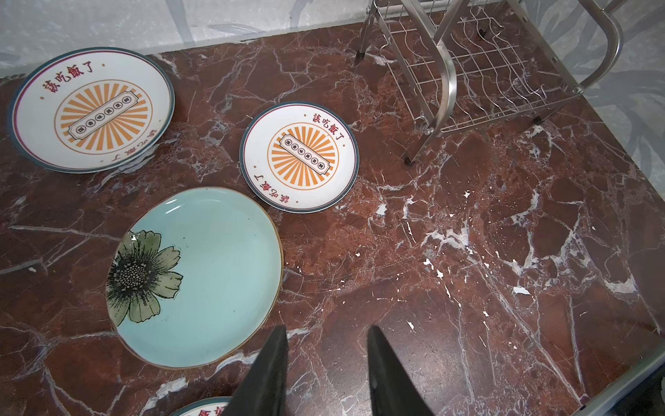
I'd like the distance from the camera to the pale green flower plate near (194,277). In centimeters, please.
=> Approximately 29.3 cm.
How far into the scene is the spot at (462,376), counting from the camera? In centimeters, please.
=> Approximately 30.9 cm.
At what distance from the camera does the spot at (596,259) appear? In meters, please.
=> Approximately 0.394 m.
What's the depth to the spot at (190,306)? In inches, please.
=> Approximately 11.1 in.
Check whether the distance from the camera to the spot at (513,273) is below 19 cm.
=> No.
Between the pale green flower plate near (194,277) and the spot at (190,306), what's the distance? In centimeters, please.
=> Approximately 3.2 cm.
